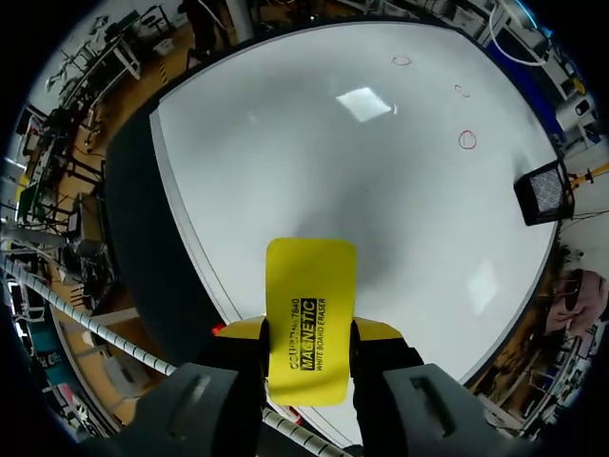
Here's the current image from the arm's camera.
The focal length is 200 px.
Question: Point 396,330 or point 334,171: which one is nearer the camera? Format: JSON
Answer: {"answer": "point 396,330"}

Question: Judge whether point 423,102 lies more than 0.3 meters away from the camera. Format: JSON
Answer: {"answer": false}

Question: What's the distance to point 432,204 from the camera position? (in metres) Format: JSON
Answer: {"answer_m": 0.175}

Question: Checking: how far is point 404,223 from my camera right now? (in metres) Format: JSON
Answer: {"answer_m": 0.173}

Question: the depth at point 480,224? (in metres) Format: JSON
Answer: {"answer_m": 0.171}

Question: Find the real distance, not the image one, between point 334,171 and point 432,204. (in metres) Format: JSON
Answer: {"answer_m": 0.105}

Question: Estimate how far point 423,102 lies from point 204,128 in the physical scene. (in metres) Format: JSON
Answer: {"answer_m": 0.280}

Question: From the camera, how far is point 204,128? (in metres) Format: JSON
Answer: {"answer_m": 0.189}

